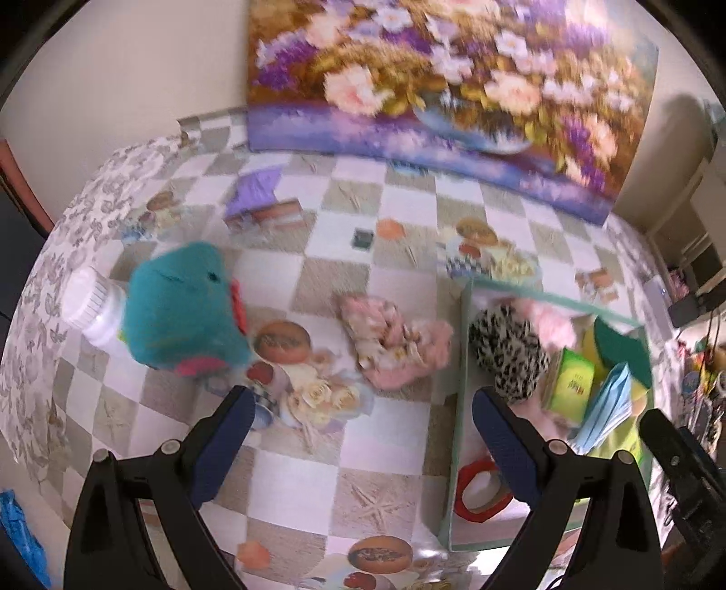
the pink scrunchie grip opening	3.1 in
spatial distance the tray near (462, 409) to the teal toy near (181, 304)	8.1 in
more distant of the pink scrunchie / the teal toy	The pink scrunchie
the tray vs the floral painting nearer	The tray
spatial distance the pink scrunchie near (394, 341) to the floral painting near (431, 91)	12.0 in
